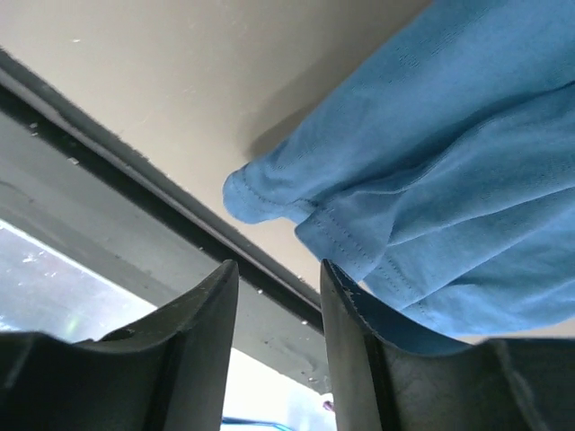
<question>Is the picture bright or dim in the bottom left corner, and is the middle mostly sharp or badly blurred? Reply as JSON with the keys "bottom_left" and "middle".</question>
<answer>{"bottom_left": "bright", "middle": "mostly sharp"}</answer>
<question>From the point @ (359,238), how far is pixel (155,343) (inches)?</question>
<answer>4.0 in.</answer>
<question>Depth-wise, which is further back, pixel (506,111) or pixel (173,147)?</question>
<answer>Pixel (173,147).</answer>
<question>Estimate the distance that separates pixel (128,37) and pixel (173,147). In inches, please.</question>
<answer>2.0 in.</answer>
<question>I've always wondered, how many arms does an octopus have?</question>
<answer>An octopus has eight arms.</answer>
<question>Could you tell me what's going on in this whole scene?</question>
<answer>Two black gripper fingers reach in from the bottom, close to a folded piece of blue cloth lying on a pale tan surface. A dark edge runs diagonally past the surface, with a grey strip and a very bright area beyond it. Small light specks are scattered along the left side.</answer>
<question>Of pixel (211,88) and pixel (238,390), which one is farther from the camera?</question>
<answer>Pixel (238,390).</answer>
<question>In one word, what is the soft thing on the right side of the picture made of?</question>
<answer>Fabric</answer>
